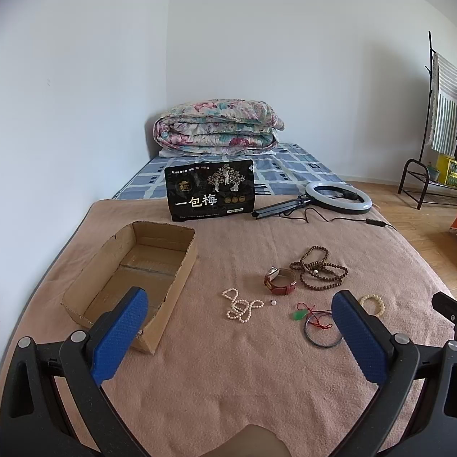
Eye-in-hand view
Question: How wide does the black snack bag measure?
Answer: 14.8 centimetres

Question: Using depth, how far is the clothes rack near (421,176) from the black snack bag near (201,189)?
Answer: 207.7 centimetres

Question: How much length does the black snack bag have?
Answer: 23.5 centimetres

